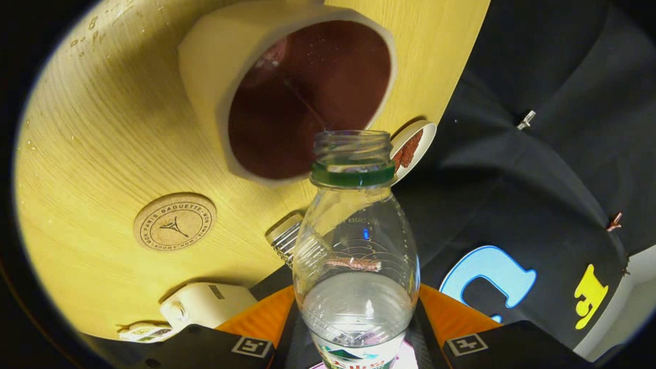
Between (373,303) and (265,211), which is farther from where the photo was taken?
(265,211)

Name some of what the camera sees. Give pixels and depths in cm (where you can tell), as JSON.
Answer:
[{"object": "cup", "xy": [267, 79]}, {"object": "small patterned dish", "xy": [412, 146]}, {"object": "worktop", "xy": [94, 155]}, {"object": "round cork coaster", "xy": [175, 221], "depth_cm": 21.2}]

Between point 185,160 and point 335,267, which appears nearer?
point 335,267

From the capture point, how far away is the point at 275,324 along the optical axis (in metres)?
0.089

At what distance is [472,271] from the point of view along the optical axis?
1.657 feet

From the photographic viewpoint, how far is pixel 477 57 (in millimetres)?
606

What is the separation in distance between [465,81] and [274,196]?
0.860 meters

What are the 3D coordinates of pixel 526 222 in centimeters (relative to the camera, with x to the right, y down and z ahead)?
(62.9, 14.3, 54.6)

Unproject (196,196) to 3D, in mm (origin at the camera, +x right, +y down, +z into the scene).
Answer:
(-135, 13, 214)

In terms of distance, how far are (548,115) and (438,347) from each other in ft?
3.034

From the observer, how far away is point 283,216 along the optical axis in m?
0.393

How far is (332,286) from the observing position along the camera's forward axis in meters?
0.090

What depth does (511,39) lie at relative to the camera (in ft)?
1.453

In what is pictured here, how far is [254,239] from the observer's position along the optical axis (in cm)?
38.6

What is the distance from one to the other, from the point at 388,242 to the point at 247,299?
0.387 meters

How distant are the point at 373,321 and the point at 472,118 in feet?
2.881

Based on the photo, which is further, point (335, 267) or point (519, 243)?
point (519, 243)

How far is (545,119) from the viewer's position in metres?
0.533
